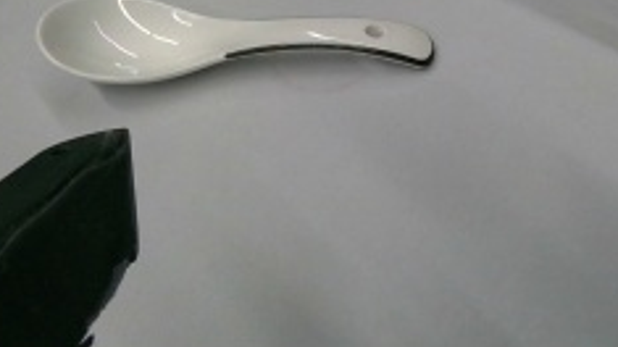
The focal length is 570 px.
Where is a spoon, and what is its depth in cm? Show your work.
Position in the image: (119, 38)
Endpoints: (38, 38), (429, 38)
Size in the image = 429 - 38 = 391 px
True size: about 13.2 cm
Distance = focal length * true size / size in the image = 570 * 13.2 / 391 = 19.2 cm
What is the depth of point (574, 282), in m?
0.135
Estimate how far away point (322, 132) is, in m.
0.177
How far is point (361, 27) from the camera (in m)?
0.196
